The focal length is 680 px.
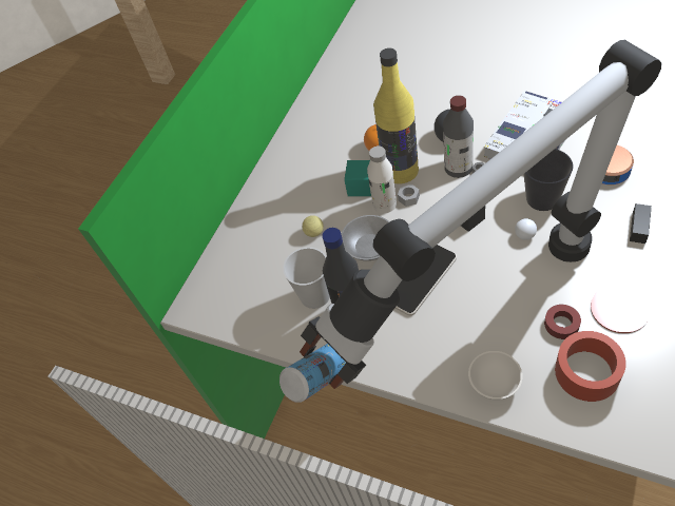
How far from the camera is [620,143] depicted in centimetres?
138.8

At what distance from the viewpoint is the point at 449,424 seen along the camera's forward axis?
186.9 centimetres

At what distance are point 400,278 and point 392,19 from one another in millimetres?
1056

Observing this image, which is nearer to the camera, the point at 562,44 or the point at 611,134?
the point at 611,134

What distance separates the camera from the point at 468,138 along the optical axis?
131.6 cm

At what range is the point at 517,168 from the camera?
35.49 inches

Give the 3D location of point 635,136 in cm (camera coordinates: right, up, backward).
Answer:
(61.3, 24.0, -139.4)

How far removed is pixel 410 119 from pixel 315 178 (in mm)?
267

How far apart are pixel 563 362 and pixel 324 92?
0.864 m

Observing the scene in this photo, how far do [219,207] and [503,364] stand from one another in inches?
25.56

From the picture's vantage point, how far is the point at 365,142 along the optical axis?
144.4 centimetres

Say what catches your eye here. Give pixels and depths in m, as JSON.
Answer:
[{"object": "ball", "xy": [312, 226], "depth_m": 1.331}, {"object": "nut", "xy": [408, 199], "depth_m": 1.359}, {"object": "block", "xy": [640, 224], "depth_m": 1.235}]

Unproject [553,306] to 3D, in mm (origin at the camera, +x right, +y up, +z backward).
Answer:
(372, -92, -1173)

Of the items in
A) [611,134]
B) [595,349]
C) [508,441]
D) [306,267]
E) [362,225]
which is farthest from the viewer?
[508,441]

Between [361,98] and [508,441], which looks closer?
[361,98]

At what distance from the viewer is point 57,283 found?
2.369 meters

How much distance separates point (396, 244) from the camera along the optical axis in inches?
34.03

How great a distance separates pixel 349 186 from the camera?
1384 mm
